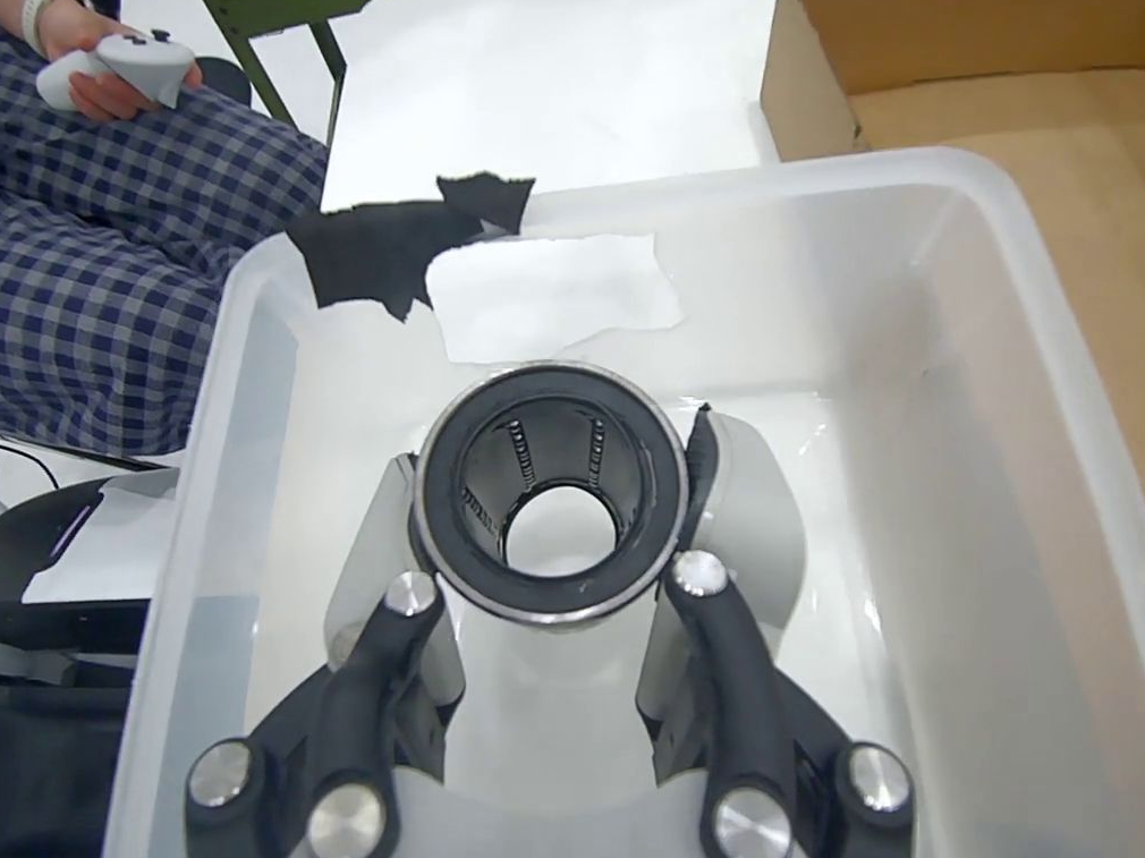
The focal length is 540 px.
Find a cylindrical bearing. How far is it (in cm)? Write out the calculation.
Position in the image: (457, 546)
Endpoints: (416, 494), (687, 494)
Size in the image = 687 - 416 = 271 px
Actual size: about 5.1 cm
Distance = focal length * actual size / size in the image = 540 * 5.1 / 271 = 10.2 cm
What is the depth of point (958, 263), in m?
0.127
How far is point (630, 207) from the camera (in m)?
0.136
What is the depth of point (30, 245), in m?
0.385
